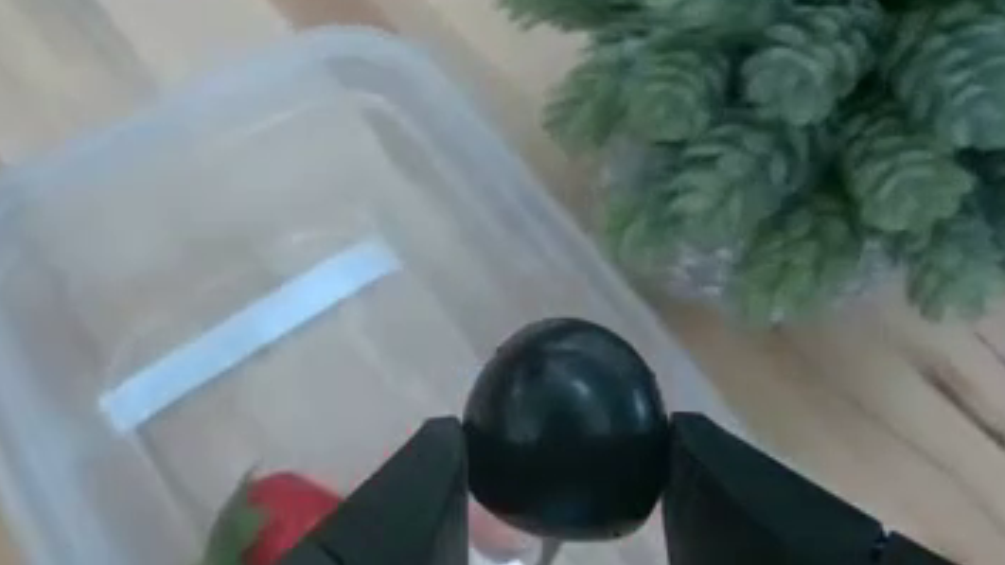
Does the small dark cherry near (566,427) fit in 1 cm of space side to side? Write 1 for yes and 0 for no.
0
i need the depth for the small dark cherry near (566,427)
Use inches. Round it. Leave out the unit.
4
